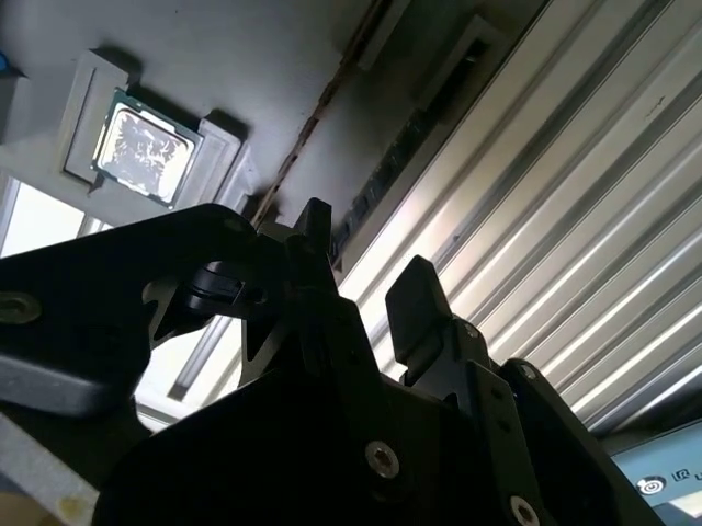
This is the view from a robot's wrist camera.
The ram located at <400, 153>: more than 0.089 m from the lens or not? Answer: Yep.
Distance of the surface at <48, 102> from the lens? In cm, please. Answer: It's 17.6 cm away.
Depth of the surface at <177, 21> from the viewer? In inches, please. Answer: Depth: 6.4 in.
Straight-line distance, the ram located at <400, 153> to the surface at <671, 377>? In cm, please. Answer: Approximately 22.5 cm.
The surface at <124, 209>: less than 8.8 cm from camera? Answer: Nope.
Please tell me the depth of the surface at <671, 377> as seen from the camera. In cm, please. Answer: Its depth is about 26.3 cm.
